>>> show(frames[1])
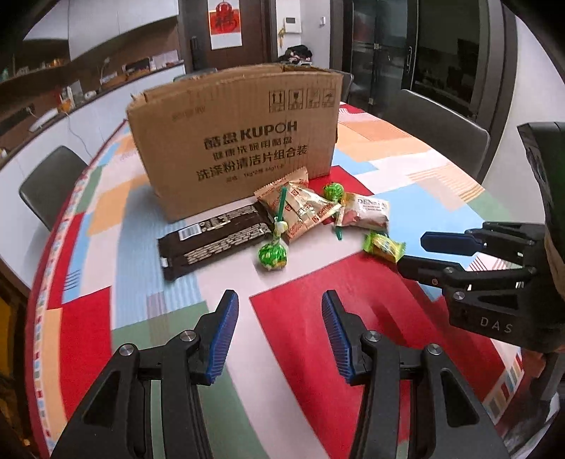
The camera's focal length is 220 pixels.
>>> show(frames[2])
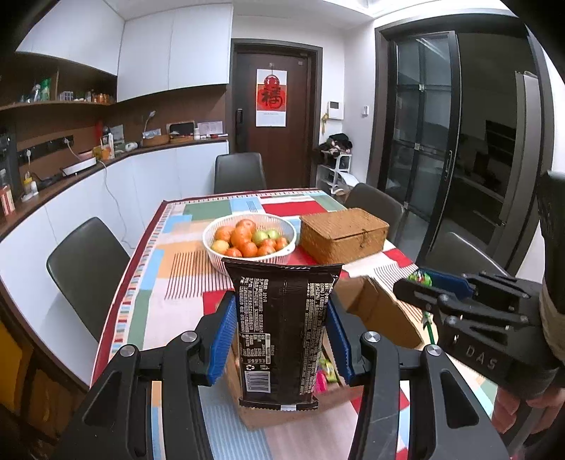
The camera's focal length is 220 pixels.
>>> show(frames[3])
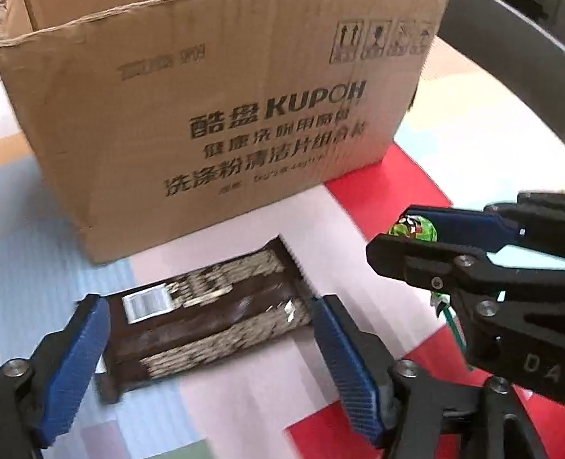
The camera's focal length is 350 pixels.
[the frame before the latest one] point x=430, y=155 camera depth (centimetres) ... 121
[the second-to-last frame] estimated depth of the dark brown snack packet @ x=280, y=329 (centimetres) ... 11
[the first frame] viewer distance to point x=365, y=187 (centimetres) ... 28
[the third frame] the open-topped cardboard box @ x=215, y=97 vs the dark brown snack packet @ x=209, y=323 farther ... dark brown snack packet
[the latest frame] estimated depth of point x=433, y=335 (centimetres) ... 19
